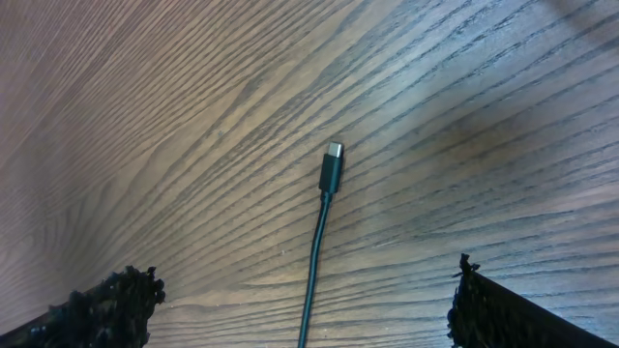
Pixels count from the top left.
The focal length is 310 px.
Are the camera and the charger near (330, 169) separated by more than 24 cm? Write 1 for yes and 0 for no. 0
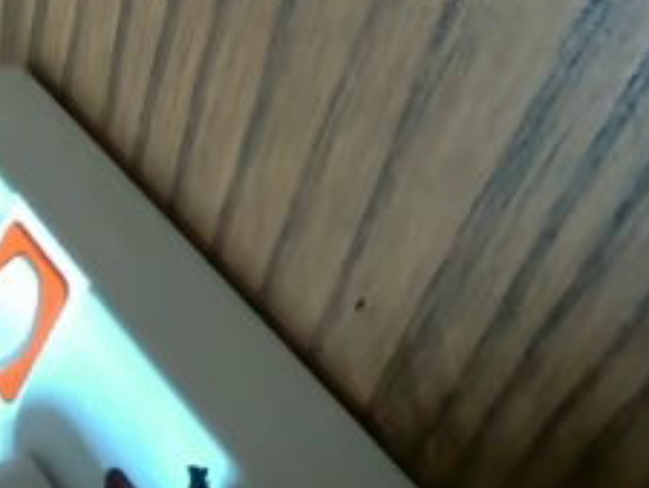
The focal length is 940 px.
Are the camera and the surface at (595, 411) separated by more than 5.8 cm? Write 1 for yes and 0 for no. 1
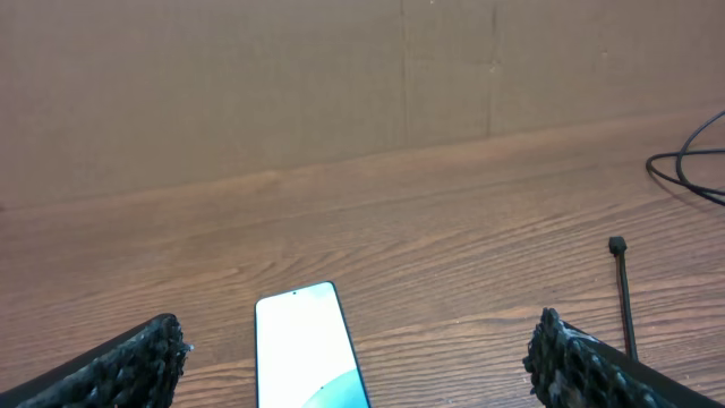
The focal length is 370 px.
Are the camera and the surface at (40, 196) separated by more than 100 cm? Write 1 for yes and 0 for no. 0
